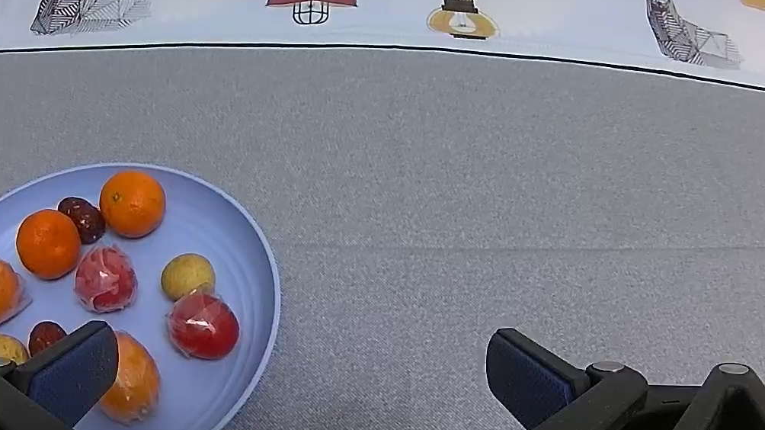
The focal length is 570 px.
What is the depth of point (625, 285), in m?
0.290
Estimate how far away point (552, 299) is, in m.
0.287
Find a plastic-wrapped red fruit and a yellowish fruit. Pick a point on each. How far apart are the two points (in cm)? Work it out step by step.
Plastic-wrapped red fruit: at (203, 326), depth ~ 25.6 cm
Yellowish fruit: at (187, 271), depth ~ 28.0 cm
Gap in the image plane ~ 2.5 cm
Depth gap = 28.0 - 25.6 = 2.4 cm
Total distance = sqrt(gap in the image plane**2 + depth gap**2) = sqrt(2.5**2 + 2.4**2) = 3.5 cm
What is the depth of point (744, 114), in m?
0.409
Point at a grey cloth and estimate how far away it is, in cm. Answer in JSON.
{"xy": [670, 226], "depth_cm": 32.0}
